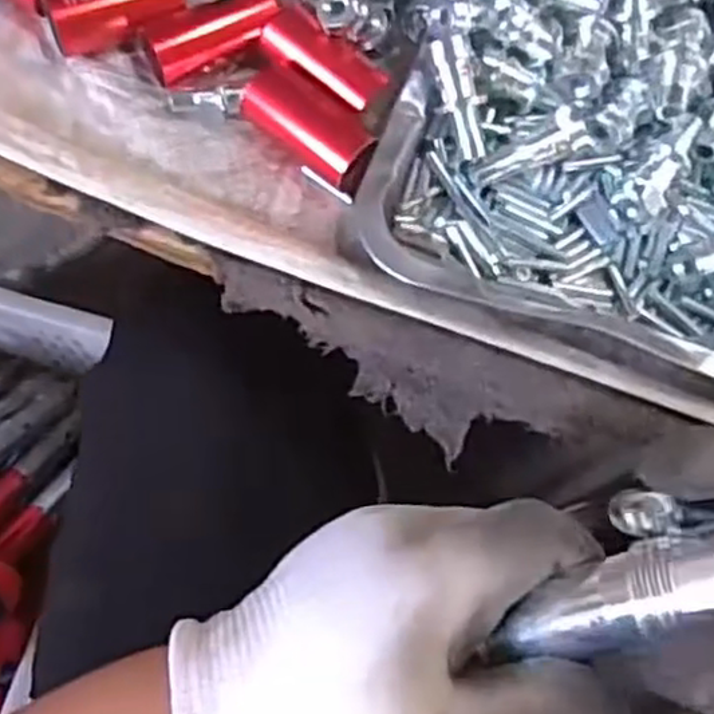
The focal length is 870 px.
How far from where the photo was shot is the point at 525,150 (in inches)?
14.58

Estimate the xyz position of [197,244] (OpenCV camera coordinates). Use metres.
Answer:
(-0.069, -0.049, 0.374)

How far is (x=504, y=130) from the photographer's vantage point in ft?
1.260

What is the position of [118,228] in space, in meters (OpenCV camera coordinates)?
(-0.105, -0.057, 0.378)

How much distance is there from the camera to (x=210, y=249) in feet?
1.223

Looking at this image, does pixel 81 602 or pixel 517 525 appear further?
pixel 81 602

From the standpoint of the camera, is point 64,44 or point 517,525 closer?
point 517,525

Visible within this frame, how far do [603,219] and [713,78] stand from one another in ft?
0.257

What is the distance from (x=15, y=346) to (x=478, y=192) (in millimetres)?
544

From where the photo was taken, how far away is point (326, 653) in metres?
0.245

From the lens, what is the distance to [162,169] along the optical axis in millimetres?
381

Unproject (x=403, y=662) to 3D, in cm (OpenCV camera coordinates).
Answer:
(1.2, 8.2, 24.0)

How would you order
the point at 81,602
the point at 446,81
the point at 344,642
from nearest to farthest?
1. the point at 344,642
2. the point at 446,81
3. the point at 81,602

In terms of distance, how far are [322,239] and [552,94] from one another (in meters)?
0.119

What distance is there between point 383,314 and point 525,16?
13.9 cm

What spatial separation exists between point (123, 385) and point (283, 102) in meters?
0.199

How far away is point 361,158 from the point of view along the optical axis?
0.372m

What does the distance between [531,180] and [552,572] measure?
19.2 cm

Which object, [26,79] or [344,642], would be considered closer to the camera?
[344,642]

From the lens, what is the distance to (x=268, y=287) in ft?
1.235

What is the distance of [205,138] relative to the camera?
1.284 ft

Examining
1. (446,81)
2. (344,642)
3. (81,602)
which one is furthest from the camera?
(81,602)

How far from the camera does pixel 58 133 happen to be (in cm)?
38.1
